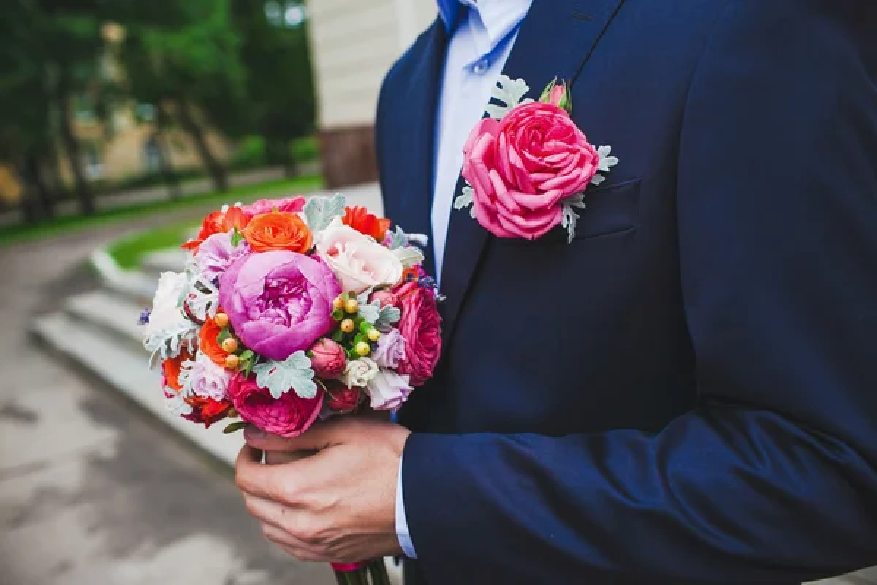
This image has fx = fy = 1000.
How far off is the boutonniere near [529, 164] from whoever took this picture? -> 64.0 centimeters
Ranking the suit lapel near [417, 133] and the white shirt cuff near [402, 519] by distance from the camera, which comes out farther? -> the suit lapel
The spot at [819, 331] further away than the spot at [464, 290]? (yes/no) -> no
